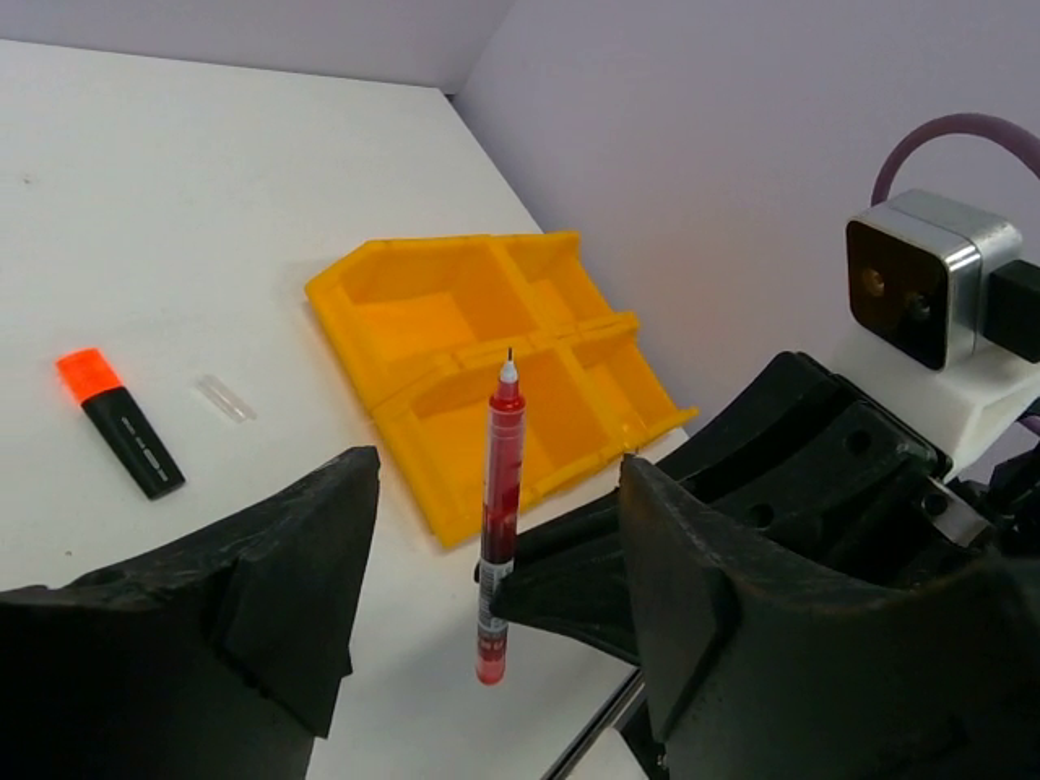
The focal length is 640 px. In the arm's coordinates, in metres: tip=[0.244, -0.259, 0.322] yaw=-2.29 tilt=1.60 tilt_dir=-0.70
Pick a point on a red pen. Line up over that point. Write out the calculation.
Red pen: pixel (507, 405)
Spot straight below the gripper: (184, 733)
Offset right in the picture ≈ -0.002 m
Offset up in the picture ≈ 0.013 m
Picture right, in the arm's axes = (cos(yaw), sin(yaw)) = (cos(-2.29), sin(-2.29)) = (-0.659, -0.752)
Picture up, in the arm's axes = (-sin(yaw), cos(yaw)) = (0.752, -0.659)
Move = offset right · picture right + offset up · picture up = -0.002 · (-0.659, -0.752) + 0.013 · (0.752, -0.659) = (0.011, -0.007) m
New position = tip + move = (0.244, -0.259) + (0.011, -0.007) = (0.255, -0.266) m
Distance to move = √(0.011² + (-0.007)²) = 0.013 m
Lined up before moving (within 0.02 m)? 0.013 < 0.02, so yes
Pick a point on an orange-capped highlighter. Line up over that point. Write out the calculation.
Orange-capped highlighter: pixel (85, 369)
Spot straight below the gripper: (184, 733)
Offset right in the picture ≈ -0.127 m
Offset up in the picture ≈ 0.183 m
Picture right, in the arm's axes = (cos(yaw), sin(yaw)) = (cos(-2.29), sin(-2.29)) = (-0.659, -0.752)
Picture up, in the arm's axes = (-sin(yaw), cos(yaw)) = (0.752, -0.659)
Move = offset right · picture right + offset up · picture up = -0.127 · (-0.659, -0.752) + 0.183 · (0.752, -0.659) = (0.221, -0.025) m
New position = tip + move = (0.244, -0.259) + (0.221, -0.025) = (0.465, -0.284) m
Distance to move = √(0.221² + (-0.025)²) = 0.222 m
Lined up before moving (within 0.02 m)? 0.222 ≥ 0.02, so no
